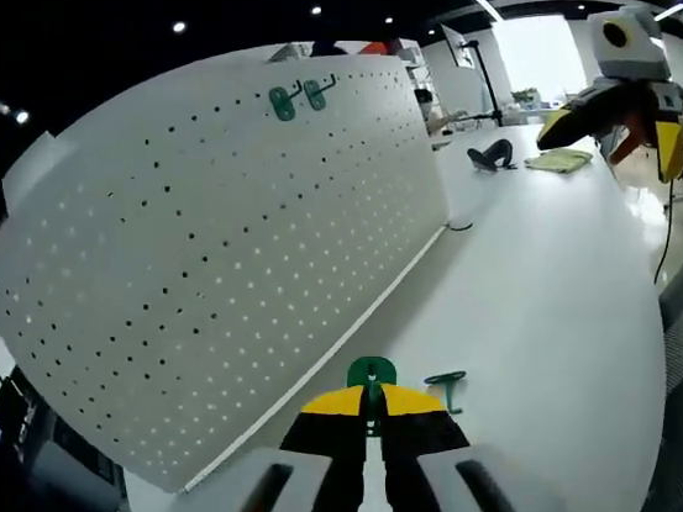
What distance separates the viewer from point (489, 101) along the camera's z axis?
5.046 ft

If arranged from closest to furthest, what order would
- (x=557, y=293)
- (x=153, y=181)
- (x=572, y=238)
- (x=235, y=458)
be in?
1. (x=153, y=181)
2. (x=235, y=458)
3. (x=557, y=293)
4. (x=572, y=238)

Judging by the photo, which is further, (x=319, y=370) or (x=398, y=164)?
(x=398, y=164)

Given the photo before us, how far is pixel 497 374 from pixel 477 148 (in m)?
1.17

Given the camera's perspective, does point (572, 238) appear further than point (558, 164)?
No

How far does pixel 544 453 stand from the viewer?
12.1cm

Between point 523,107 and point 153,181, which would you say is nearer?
point 153,181

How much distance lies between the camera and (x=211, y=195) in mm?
227

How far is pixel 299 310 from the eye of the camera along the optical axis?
0.31m

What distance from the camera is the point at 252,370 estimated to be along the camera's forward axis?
26.9cm

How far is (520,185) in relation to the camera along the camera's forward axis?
55.9 cm

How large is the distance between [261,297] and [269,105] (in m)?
0.21

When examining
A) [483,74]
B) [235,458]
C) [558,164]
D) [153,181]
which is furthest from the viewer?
[483,74]

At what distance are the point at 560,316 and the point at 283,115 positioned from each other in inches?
15.98

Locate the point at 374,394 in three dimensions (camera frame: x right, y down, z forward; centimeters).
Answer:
(1.4, 6.4, 10.8)

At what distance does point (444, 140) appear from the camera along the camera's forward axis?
5.081 feet

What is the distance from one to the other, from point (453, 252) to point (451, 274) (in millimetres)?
65

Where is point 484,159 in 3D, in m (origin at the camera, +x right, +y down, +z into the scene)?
(0.442, -0.309, 0.691)

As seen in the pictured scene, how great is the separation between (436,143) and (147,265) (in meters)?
1.63

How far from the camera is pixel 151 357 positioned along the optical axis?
0.19 metres

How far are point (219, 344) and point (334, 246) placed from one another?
184 mm

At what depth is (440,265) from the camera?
423 millimetres

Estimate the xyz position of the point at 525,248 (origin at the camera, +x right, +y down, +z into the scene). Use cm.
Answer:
(30.5, -1.5, 35.7)
